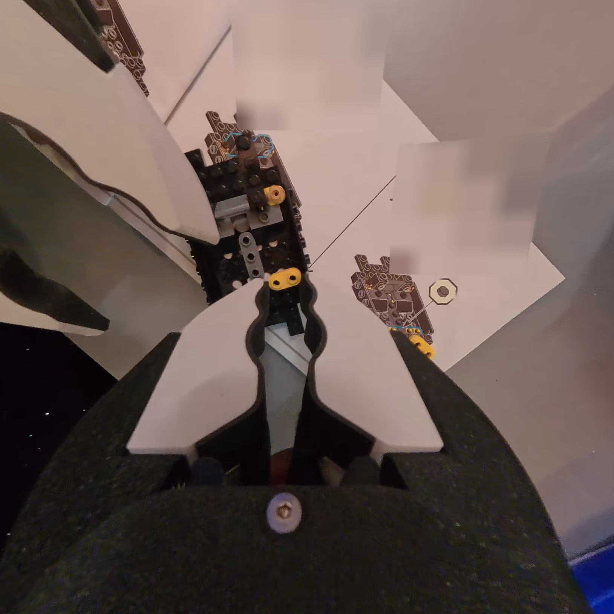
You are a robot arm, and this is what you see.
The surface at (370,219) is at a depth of 15.1 cm.
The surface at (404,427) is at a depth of 6.9 cm.
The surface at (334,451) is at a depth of 7.3 cm.
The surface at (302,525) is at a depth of 4.9 cm.
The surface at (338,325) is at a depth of 9.7 cm.
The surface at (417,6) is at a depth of 12.8 cm.
